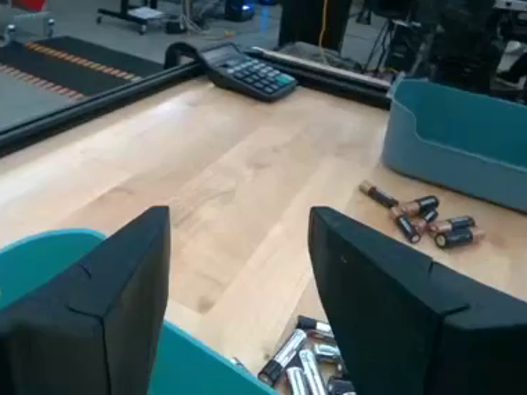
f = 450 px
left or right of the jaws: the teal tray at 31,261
left
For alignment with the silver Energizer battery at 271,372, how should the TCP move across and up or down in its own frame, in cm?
right: 2.6cm and down: 14.6cm
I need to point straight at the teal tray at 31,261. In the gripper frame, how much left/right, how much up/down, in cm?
left: 9.4cm and down: 6.7cm
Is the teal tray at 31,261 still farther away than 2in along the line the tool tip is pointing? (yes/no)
yes
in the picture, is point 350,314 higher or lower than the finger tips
lower
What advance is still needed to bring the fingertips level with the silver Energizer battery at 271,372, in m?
approx. 0.096m
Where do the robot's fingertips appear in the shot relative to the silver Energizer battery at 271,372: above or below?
above
